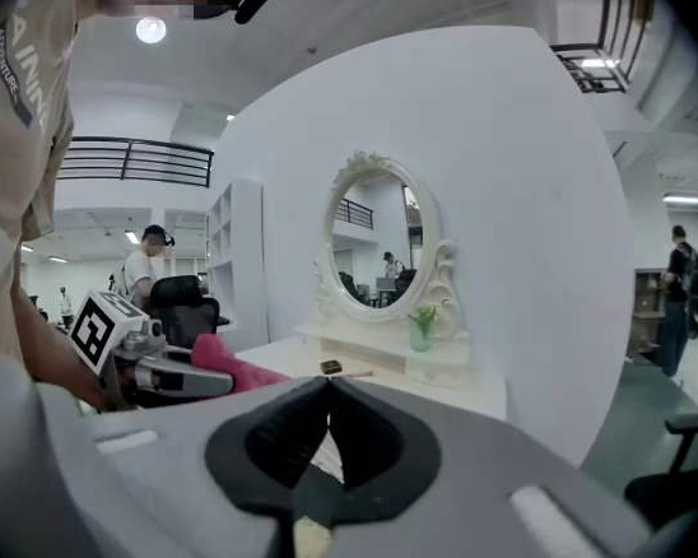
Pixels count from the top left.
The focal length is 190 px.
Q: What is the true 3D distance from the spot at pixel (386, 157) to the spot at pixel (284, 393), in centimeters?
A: 84.5 cm.
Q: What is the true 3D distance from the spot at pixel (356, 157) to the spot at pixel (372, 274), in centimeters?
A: 52.4 cm.
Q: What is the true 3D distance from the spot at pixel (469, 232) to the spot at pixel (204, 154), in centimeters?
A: 459.8 cm.
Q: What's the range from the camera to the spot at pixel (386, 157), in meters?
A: 0.699 m.
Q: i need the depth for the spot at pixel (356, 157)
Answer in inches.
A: 30.1 in.
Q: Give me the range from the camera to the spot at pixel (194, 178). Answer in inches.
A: 106.4 in.
